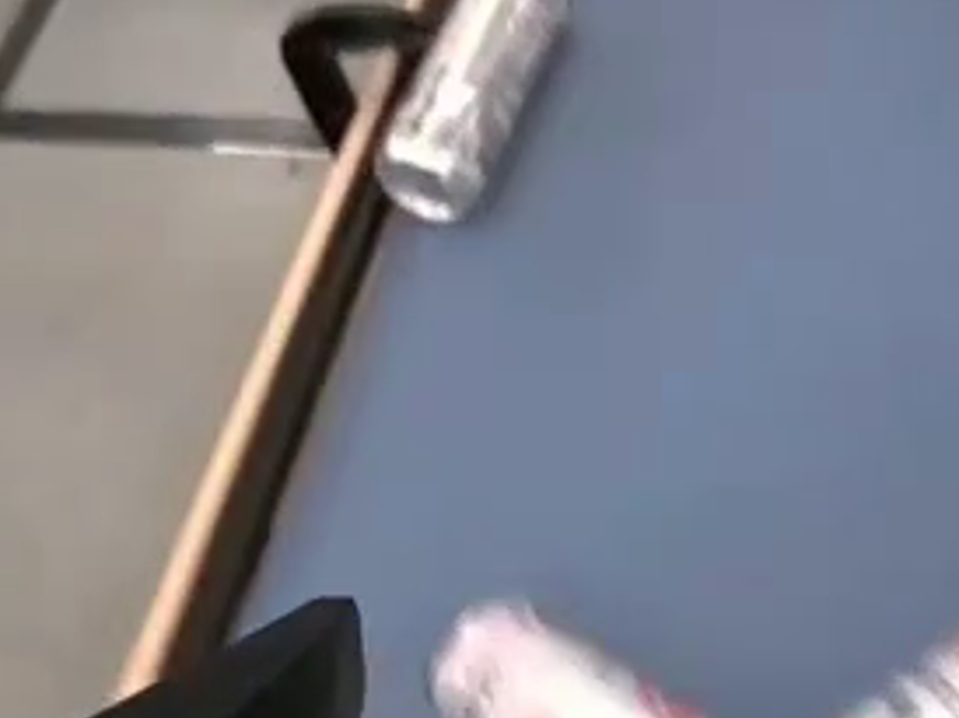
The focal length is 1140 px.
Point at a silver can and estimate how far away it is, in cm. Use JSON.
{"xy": [502, 33], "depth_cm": 60.3}
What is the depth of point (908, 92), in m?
0.616
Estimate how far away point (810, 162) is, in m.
0.604
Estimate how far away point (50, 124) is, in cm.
185.6
